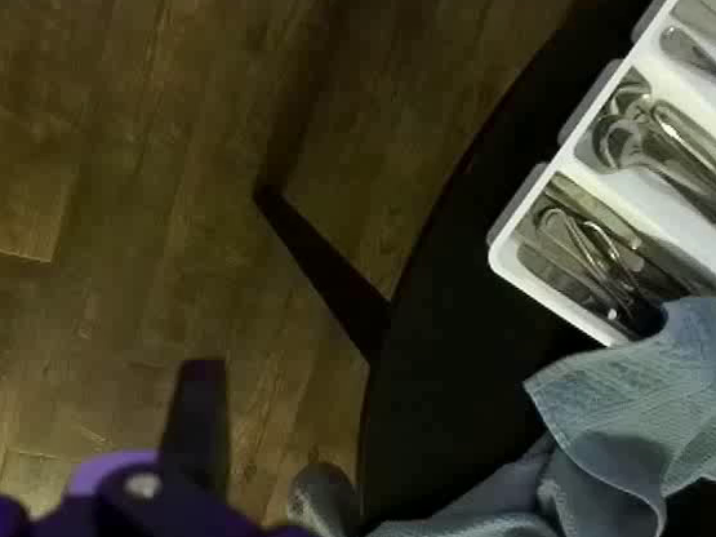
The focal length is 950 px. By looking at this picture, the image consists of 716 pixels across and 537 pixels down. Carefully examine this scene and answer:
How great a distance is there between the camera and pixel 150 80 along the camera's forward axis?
4.541 ft

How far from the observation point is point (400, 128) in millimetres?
1520

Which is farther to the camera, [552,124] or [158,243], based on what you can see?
[158,243]

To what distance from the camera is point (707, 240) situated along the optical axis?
0.742 metres

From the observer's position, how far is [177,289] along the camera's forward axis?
1483mm

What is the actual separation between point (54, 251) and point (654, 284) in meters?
0.950

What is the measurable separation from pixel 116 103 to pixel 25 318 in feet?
1.170

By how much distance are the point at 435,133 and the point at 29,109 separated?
625 mm

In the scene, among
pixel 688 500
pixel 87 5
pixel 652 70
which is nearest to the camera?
pixel 652 70

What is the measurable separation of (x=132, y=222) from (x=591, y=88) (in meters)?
0.900

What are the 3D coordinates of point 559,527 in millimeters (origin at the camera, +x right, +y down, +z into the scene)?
(168, 218, 794)

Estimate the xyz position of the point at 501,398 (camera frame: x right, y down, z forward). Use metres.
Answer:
(0.118, 0.108, 0.787)

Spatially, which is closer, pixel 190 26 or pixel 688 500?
pixel 688 500

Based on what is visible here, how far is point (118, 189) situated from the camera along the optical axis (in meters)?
1.412

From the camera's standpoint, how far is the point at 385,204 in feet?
5.079

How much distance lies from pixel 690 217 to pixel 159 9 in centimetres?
88.6

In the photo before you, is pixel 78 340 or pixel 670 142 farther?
pixel 78 340

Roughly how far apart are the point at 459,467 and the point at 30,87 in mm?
881

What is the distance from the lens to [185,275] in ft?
4.858

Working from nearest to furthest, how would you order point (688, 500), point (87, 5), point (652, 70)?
point (652, 70) → point (688, 500) → point (87, 5)

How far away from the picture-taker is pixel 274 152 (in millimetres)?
1469

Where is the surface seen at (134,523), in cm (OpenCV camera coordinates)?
(-2.6, 2.9, 10.7)

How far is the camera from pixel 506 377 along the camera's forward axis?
78.2 centimetres
